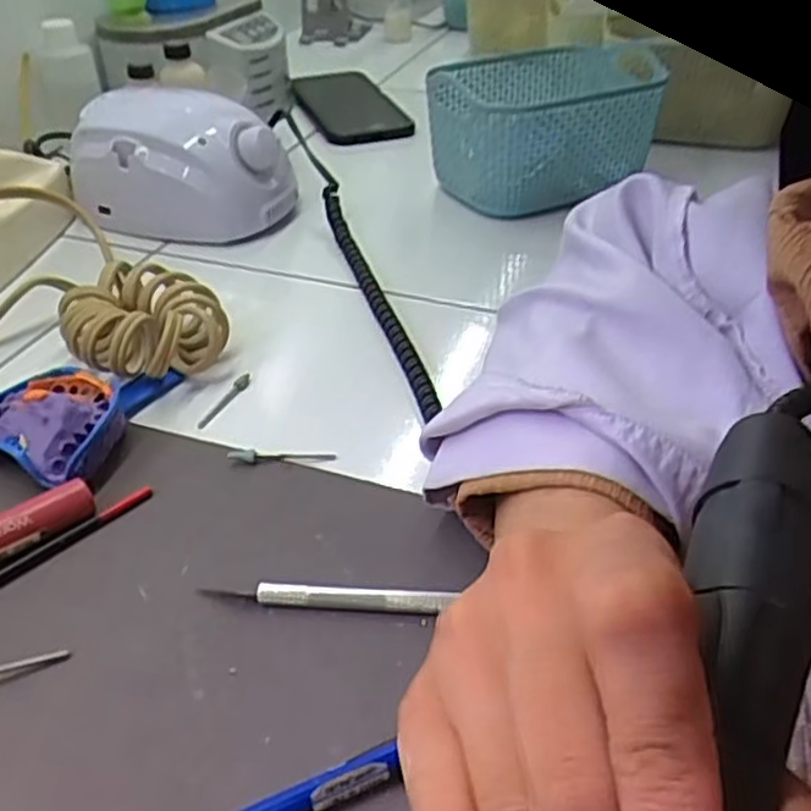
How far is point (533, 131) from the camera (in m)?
0.573
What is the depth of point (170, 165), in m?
0.538
